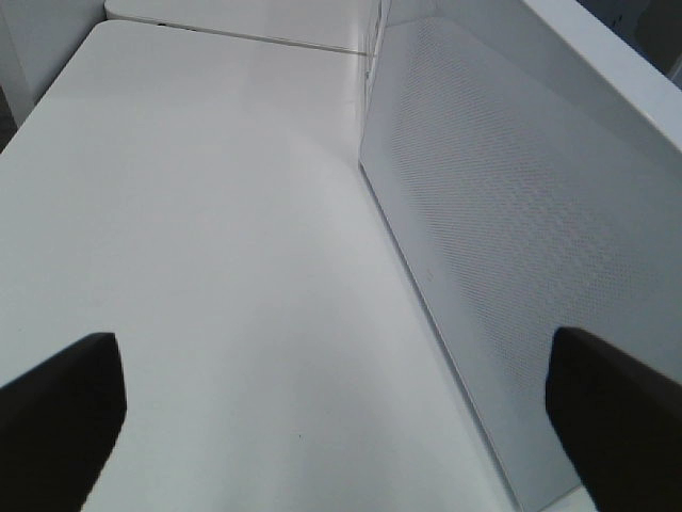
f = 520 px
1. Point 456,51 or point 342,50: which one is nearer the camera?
Point 456,51.
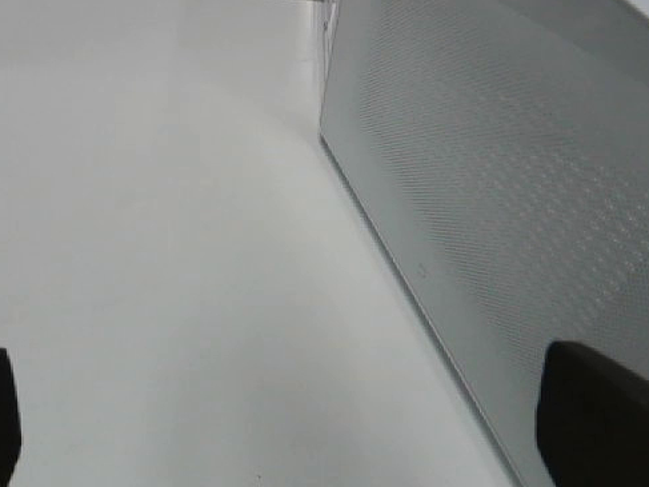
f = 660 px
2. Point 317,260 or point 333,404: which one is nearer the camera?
Point 333,404.
